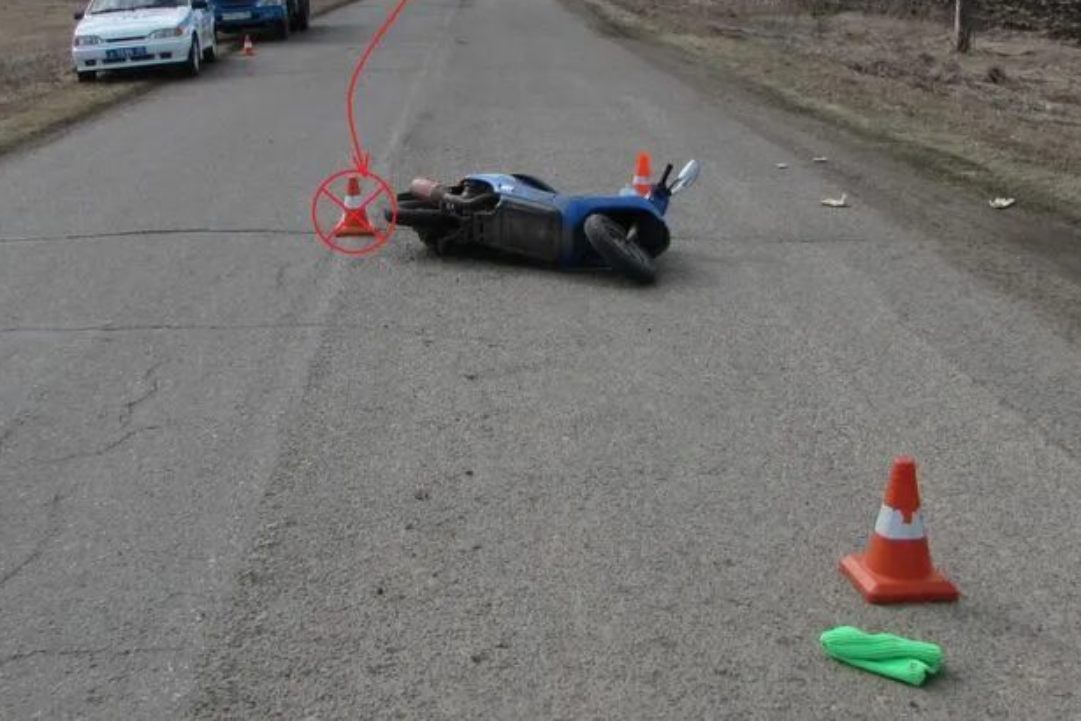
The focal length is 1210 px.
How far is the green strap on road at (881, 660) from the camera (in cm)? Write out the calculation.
Endpoints: (818, 641), (943, 669)
Real span ≈ 34.9 cm
Apparent span = sqrt((943 - 818)^2 + (669 - 641)^2) = 128 px
Depth = focal length * real span / apparent span = 1210 * 34.9 / 128 = 329.9 cm
